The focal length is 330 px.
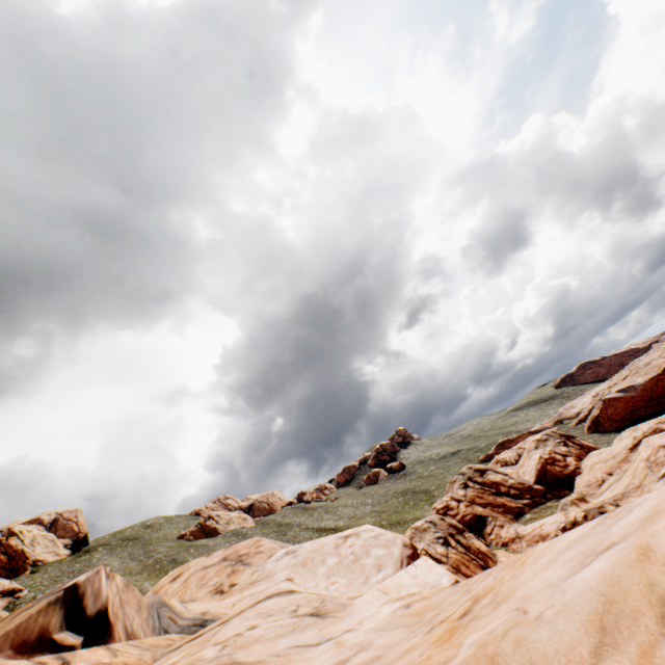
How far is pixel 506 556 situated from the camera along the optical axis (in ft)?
122

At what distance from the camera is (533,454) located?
178 ft

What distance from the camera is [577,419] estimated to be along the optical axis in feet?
234

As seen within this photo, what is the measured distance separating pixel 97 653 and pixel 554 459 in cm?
6017

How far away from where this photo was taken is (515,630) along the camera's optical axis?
2426 millimetres

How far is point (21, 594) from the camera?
198 ft

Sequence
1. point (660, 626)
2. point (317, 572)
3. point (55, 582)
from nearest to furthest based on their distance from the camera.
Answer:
point (660, 626) < point (317, 572) < point (55, 582)

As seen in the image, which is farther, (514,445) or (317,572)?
(514,445)

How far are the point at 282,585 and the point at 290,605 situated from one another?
11.1 meters

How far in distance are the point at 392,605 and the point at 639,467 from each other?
44496 mm

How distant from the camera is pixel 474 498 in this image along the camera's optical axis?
48500 millimetres

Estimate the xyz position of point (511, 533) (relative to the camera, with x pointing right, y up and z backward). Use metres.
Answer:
(21.82, -24.47, -40.47)

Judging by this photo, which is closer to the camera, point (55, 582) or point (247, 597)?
point (247, 597)

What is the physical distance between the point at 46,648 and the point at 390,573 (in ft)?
44.4

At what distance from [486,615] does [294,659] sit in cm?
368

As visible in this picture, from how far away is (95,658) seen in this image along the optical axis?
261 inches

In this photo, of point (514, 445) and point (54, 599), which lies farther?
point (514, 445)

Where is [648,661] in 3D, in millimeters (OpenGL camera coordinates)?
(1624, -1688, -1707)

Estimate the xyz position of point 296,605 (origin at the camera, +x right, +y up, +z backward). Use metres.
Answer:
(-0.80, -6.09, -7.42)

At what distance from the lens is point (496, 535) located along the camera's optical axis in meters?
42.1

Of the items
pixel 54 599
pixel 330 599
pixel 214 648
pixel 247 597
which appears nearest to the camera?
pixel 214 648

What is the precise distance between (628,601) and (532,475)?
60118mm

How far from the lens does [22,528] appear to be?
7225cm
